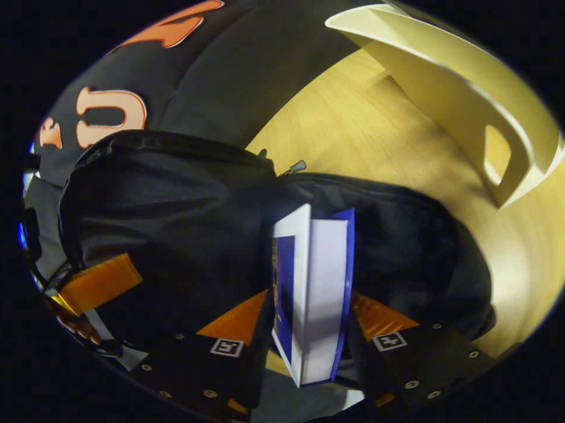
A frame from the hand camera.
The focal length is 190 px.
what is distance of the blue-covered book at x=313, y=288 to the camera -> Around 94mm.
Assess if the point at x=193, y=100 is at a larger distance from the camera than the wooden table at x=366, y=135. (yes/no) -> Yes.
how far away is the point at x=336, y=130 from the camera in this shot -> Around 318mm.
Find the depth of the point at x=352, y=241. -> Around 96mm.
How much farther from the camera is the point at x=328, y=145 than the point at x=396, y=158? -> Around 113mm.
